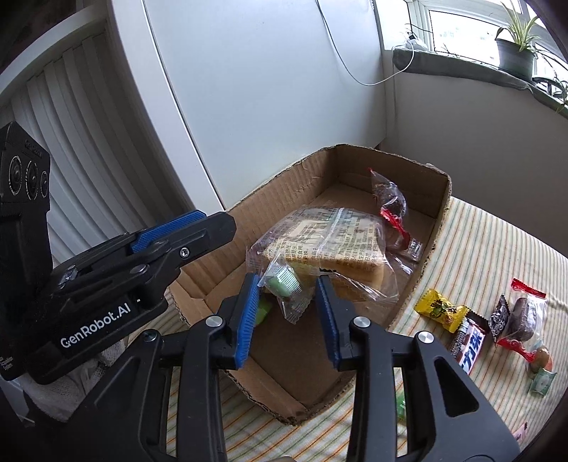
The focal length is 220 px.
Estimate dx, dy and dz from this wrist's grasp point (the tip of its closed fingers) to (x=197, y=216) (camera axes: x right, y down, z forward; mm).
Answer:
(-64, -42, 20)

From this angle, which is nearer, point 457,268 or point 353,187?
point 457,268

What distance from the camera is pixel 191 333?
0.068 metres

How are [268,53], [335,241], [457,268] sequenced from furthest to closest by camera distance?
[268,53]
[457,268]
[335,241]

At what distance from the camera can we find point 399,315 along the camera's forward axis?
106 millimetres

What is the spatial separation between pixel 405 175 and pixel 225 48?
11.30 inches

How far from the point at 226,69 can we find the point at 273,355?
33.5 centimetres

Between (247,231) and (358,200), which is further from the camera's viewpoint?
(358,200)

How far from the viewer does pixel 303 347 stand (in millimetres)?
156

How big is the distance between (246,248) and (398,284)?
159 millimetres

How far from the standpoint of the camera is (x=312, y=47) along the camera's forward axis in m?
0.311

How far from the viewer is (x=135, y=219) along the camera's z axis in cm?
34.7

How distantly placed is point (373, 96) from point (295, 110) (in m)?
0.337

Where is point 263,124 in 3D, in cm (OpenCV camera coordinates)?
(-3.4, -15.9, 32.1)

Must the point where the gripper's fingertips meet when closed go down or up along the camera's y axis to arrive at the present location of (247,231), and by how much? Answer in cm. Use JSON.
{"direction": "up", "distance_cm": 3.0}

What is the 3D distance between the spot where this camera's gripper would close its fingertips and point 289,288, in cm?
0.6

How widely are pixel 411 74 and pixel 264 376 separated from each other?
75.2 cm

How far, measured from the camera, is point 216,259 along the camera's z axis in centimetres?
21.3

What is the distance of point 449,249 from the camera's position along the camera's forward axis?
0.619 ft

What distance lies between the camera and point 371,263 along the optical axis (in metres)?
0.124

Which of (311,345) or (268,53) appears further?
(268,53)

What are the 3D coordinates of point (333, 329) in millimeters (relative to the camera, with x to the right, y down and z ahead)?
(18, 40, 75)

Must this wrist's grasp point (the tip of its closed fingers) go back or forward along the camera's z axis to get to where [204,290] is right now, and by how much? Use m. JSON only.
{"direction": "forward", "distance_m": 0.081}

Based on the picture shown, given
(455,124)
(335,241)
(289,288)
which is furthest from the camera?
(455,124)

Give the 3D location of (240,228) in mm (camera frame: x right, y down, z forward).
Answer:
(-47, 4, 225)

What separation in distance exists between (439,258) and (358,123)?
44.9 centimetres

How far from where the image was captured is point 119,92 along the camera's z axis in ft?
0.743
